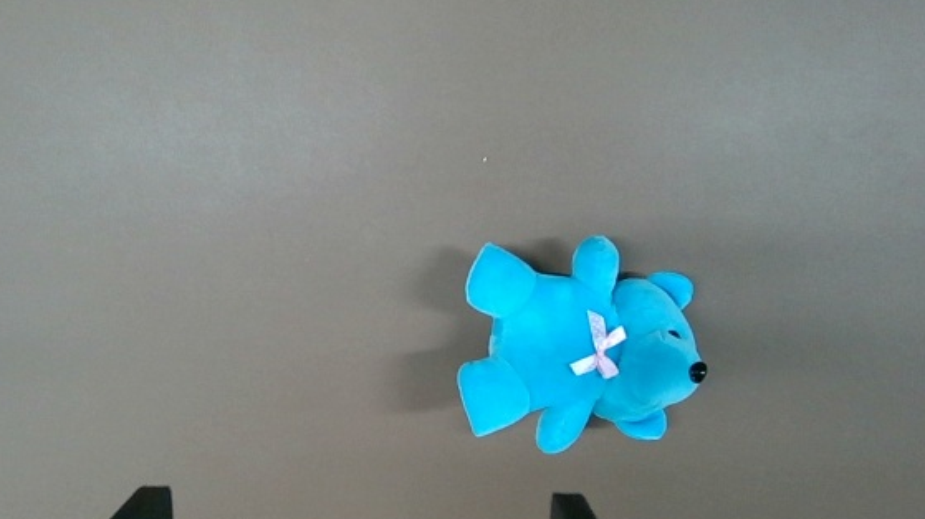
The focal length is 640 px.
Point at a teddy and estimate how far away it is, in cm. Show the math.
Location: (593, 341)
Edge pixels: (488, 350), (692, 335)
Span in the image = √((692 - 488)² + (350 - 335)²) = 205 px
Physical span ≈ 16.6 cm
Distance = focal length × physical span / span in the image = 640 × 16.6 / 205 = 51.8 cm
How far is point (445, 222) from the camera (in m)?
0.533
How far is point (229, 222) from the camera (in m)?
0.541
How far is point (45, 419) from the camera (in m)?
0.579
